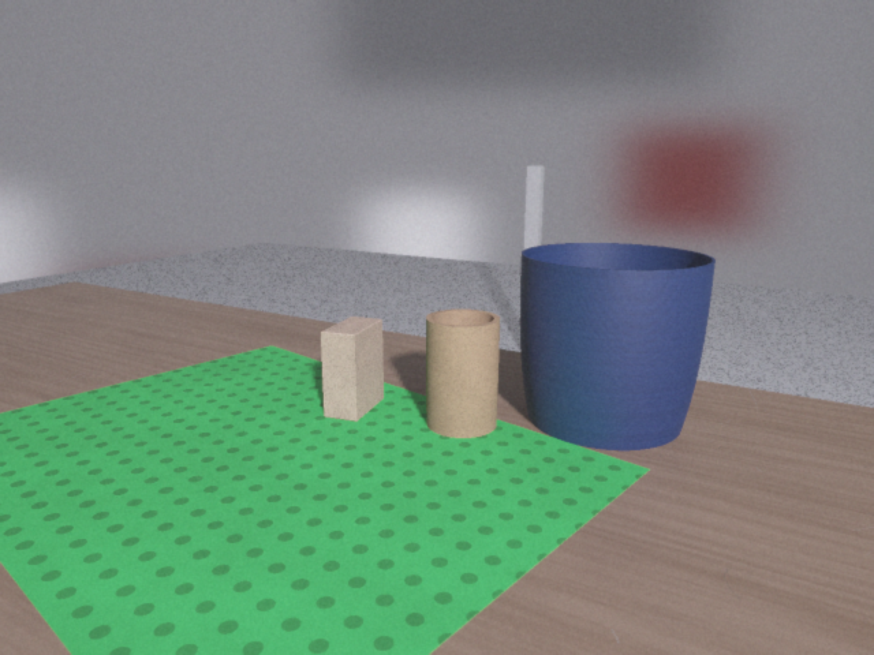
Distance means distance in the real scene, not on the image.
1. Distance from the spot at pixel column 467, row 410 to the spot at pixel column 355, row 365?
3 inches
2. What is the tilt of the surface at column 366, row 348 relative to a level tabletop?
90°
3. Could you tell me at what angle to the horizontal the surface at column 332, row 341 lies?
90°
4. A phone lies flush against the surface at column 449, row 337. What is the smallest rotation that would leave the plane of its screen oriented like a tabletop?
90°
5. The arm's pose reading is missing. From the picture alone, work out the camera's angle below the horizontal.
15°
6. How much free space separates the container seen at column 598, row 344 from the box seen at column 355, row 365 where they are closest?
4 inches
